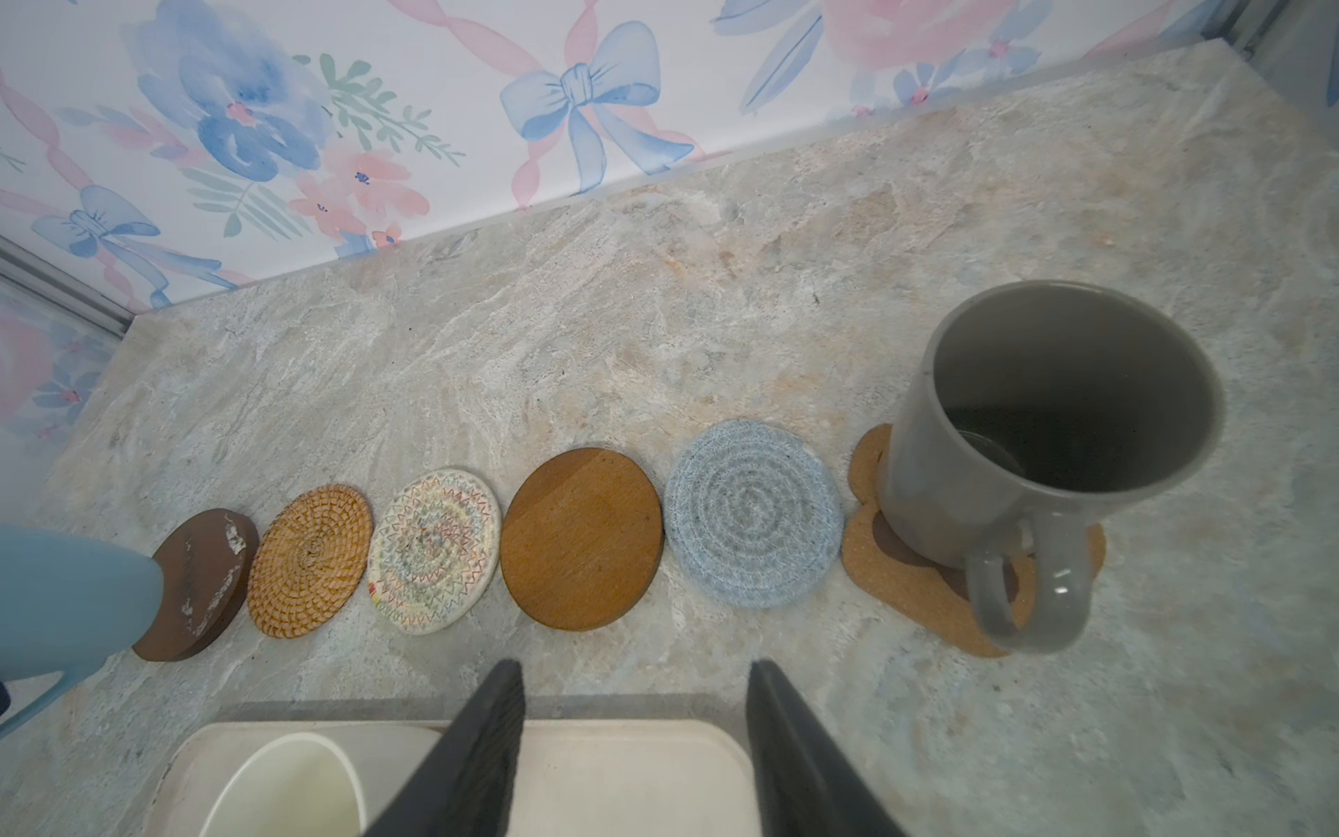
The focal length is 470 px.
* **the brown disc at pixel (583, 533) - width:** 10.7 cm
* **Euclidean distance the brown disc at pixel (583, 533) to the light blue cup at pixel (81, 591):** 29.3 cm
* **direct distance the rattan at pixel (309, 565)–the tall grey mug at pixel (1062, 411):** 46.5 cm
